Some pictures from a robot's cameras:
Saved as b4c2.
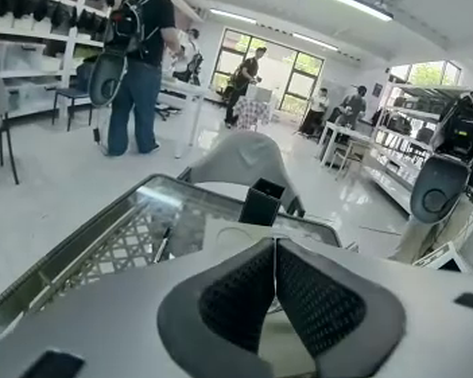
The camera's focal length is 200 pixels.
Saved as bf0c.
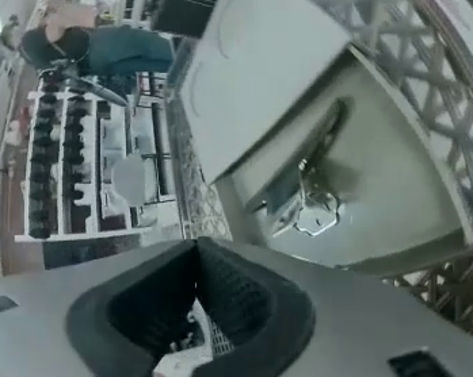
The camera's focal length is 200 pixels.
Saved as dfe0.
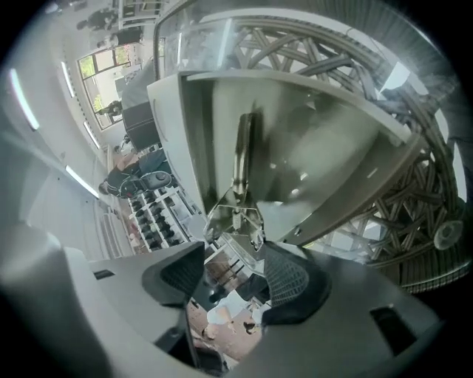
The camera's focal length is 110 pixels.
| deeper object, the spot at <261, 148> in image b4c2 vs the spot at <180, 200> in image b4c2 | the spot at <261, 148> in image b4c2 |
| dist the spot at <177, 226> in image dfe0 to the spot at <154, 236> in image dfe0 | 61.3 cm |
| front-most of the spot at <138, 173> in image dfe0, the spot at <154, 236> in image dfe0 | the spot at <138, 173> in image dfe0 |
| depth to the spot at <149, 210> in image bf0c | 251.1 cm |
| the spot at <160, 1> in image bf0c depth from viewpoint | 18.6 cm |
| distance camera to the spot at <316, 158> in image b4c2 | 356.5 cm |
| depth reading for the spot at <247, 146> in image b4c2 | 95.9 cm |
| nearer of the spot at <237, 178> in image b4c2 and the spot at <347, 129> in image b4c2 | the spot at <237, 178> in image b4c2 |
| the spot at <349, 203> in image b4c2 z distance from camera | 228.8 cm |
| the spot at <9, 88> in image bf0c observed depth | 179.8 cm |
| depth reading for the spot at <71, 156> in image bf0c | 205.6 cm |
